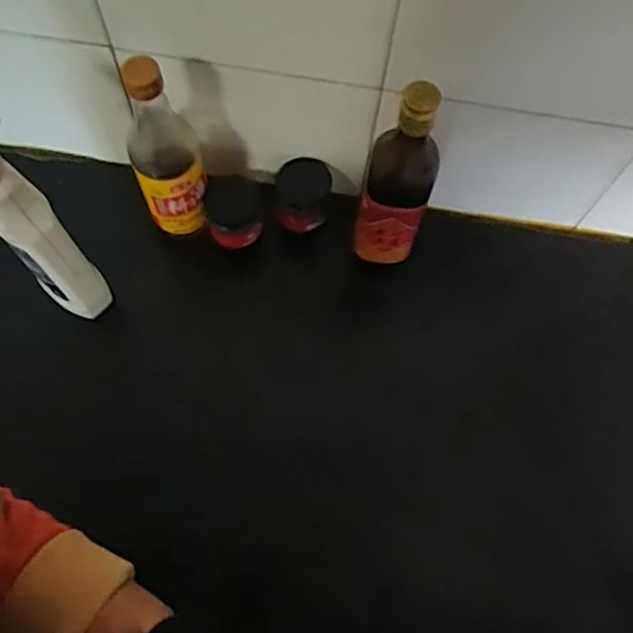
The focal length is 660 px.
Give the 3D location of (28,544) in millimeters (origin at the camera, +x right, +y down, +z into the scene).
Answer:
(-169, 133, 386)

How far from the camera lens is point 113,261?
0.887 metres

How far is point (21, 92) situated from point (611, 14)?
55.6 cm

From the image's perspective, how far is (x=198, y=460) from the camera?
0.974 m

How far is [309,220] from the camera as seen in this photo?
756mm

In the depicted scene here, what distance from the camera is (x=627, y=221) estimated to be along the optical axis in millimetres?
753

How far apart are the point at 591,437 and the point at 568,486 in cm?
7.7

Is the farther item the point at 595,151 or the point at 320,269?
the point at 320,269

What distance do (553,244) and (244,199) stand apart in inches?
14.84

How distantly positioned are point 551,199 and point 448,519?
1.579 ft

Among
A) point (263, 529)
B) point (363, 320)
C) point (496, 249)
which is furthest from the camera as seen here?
point (263, 529)

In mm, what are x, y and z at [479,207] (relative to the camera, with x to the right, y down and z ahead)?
(191, -128, 773)

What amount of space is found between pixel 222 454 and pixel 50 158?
1.549 ft

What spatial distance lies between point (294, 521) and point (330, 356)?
0.267 m

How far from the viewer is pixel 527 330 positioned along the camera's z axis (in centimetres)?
86.5

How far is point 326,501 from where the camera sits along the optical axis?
983 mm

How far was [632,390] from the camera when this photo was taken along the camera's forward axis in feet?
2.808

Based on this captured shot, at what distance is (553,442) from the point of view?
90.9 cm

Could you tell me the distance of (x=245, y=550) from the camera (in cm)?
99.5

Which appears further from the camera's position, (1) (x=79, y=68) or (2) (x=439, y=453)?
(2) (x=439, y=453)

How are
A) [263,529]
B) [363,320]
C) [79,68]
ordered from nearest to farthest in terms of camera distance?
[79,68] → [363,320] → [263,529]

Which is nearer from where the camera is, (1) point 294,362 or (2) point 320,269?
(2) point 320,269

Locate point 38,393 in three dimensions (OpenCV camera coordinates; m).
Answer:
(-0.390, 0.109, 0.927)
